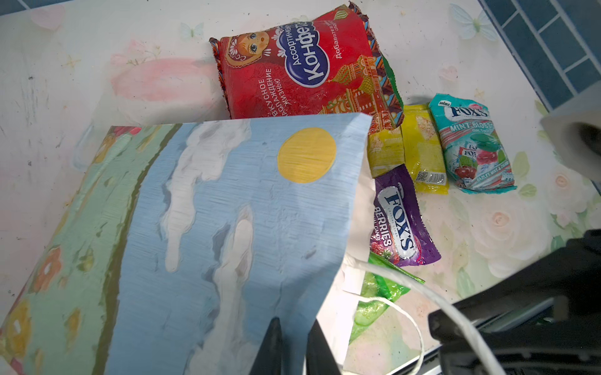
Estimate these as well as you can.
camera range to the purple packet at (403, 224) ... 27.0 centimetres
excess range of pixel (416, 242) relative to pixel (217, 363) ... 17.5 centimetres
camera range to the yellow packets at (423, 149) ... 32.5 centimetres
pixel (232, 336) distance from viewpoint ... 9.0 centimetres
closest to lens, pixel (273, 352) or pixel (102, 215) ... pixel (273, 352)
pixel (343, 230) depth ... 9.2 centimetres
